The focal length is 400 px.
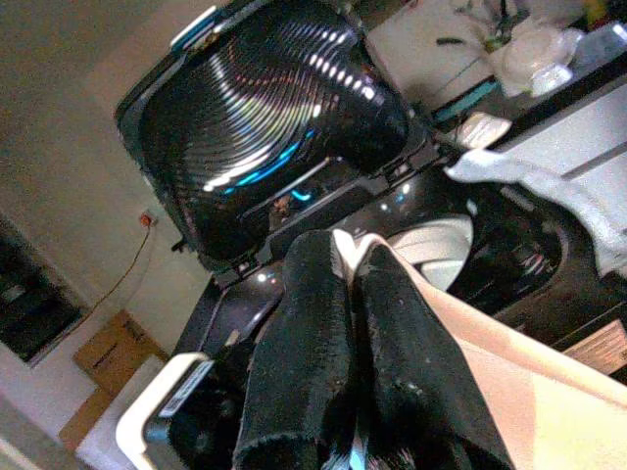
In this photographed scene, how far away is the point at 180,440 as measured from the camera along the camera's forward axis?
14.7 cm

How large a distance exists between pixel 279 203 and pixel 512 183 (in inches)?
16.65

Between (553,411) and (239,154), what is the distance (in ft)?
2.24

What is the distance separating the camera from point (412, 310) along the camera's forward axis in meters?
0.07

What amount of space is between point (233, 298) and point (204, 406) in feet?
2.16

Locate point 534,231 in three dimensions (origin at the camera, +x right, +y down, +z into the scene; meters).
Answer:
(0.230, 0.001, 0.412)

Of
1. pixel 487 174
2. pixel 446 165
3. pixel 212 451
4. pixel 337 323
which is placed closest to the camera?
pixel 337 323

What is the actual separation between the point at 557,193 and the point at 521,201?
0.04m

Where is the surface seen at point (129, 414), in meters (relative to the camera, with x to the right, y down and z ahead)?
(-0.073, 0.073, 0.156)

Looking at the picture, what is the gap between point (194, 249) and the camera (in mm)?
797

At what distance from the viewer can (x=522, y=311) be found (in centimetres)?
36.8

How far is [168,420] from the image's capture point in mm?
147

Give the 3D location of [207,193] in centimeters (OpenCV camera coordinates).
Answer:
(-20.1, -7.0, 75.0)

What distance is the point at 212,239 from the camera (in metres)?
0.79

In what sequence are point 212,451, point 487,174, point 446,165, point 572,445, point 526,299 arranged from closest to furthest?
point 572,445 → point 212,451 → point 526,299 → point 487,174 → point 446,165

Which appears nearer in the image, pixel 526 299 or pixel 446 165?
pixel 526 299

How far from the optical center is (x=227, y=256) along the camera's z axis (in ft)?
2.63

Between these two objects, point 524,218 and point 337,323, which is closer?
point 337,323

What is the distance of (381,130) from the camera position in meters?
0.69

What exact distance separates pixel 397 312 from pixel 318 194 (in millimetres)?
683

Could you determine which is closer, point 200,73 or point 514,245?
point 514,245

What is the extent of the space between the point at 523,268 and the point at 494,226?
0.10m

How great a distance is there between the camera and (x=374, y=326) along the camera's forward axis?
0.07m
